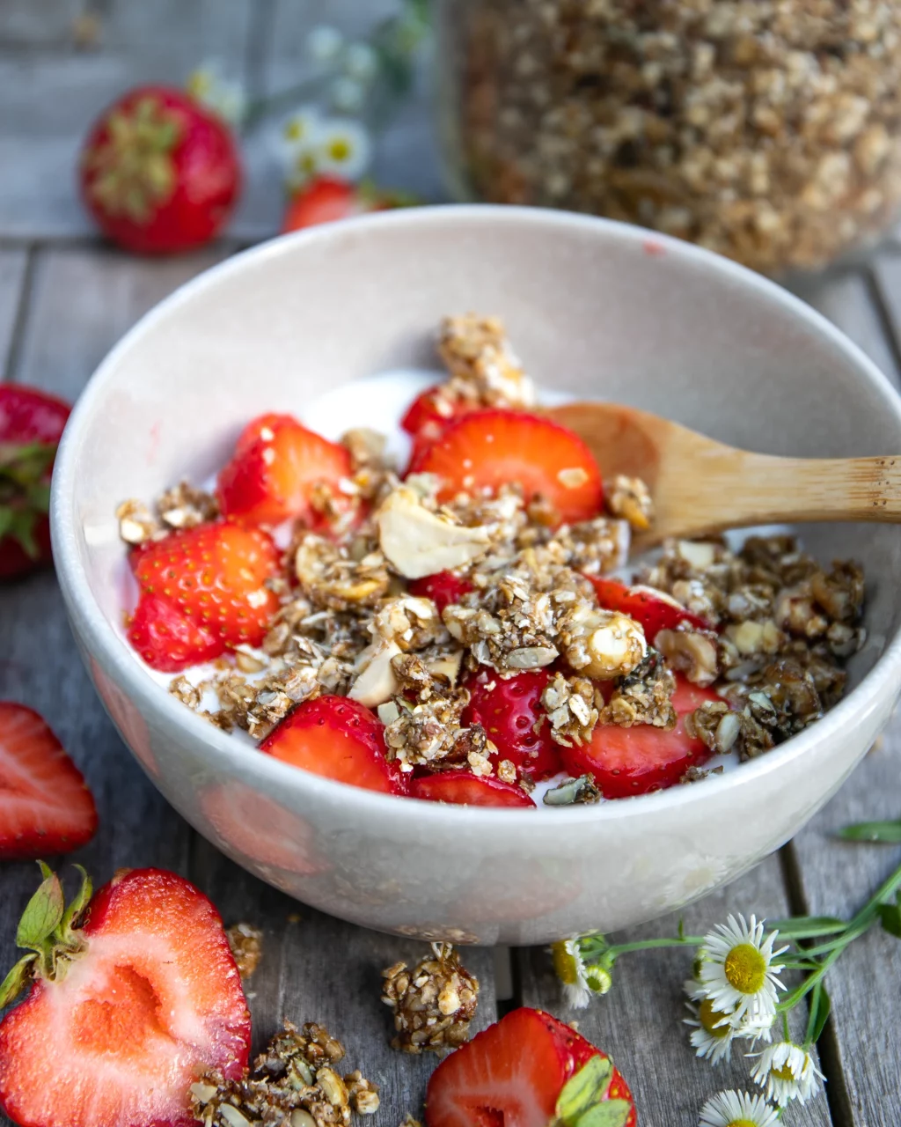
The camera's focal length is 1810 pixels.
The real-world width of the chopped nut at <423, 536> is close to 0.01m.
Between the whole strawberry at <160, 172> and the red strawberry at <516, 461>, the one closer to the camera is the red strawberry.
Edge to edge, the whole strawberry at <160, 172> spans 0.04m.
